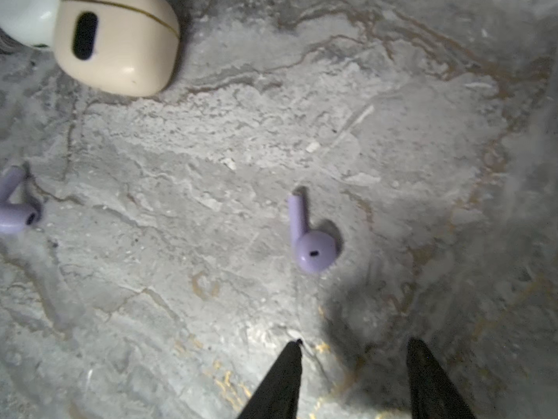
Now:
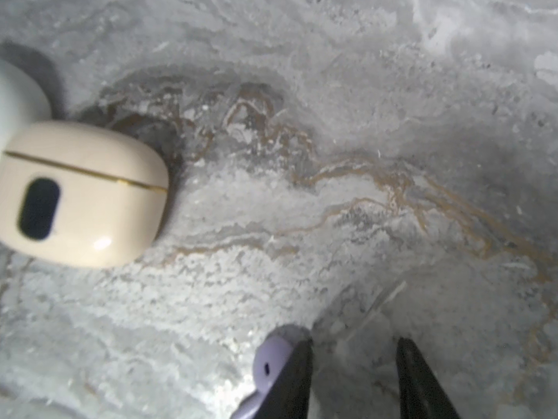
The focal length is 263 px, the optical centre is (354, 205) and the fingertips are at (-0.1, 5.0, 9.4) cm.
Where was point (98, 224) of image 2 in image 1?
[125, 45]
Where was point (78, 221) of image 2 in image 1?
[111, 43]
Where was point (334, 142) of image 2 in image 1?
out of view
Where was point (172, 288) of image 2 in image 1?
[185, 120]
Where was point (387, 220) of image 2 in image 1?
[357, 53]
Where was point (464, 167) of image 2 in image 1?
out of view
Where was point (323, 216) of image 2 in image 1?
[303, 54]
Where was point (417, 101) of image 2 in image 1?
out of view
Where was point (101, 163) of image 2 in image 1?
out of view
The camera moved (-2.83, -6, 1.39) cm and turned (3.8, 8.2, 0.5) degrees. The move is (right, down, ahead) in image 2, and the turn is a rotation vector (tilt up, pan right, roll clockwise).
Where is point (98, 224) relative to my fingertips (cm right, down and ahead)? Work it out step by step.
In image 1: (125, 45)
Lens distortion: small
With the camera's turn undone = (125, 45) rotated by (-3.8, -8.2, -0.5) degrees = (59, 49)
Shift in y = 49 - 224 = -175 px
Pixels from centre = 49 - 205 = -156 px
Depth = (focal length * move down - pixels from centre * move ahead) / shift = (263 * (-6) - (-156) * 1.39) / (-175) = (-1578 - (-216.84)) / (-175) = -1361.16 / (-175) = 7.8 cm
Right of the camera = (x - centre x) * depth / focal length = (98 - 354) * 7.8 / 263 = -7.6 cm
Down from the camera = (y - centre y) * depth / focal length = (224 - 205) * 7.8 / 263 = 0.6 cm
From the fingertips = (right, down, depth) - fingertips = (-7.6, 0.6, 7.8) - (-0.1, 5.0, 9.4) = (-7.5, -4.4, -1.6) cm
Between the fingers? no
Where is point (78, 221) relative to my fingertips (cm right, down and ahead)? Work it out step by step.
In image 1: (111, 43)
Lens distortion: small
With the camera's turn undone = (111, 43) rotated by (-3.8, -8.2, -0.5) degrees = (41, 45)
Shift in y = 45 - 221 = -176 px
Pixels from centre = 45 - 205 = -160 px
Depth = (focal length * move down - pixels from centre * move ahead) / shift = (263 * (-6) - (-160) * 1.39) / (-176) = (-1578 - (-222.4)) / (-176) = -1355.6 / (-176) = 7.7 cm
Right of the camera = (x - centre x) * depth / focal length = (78 - 354) * 7.7 / 263 = -8.1 cm
Down from the camera = (y - centre y) * depth / focal length = (221 - 205) * 7.7 / 263 = 0.5 cm
From the fingertips = (right, down, depth) - fingertips = (-8.1, 0.5, 7.7) - (-0.1, 5.0, 9.4) = (-8.0, -4.5, -1.7) cm
Between the fingers? no
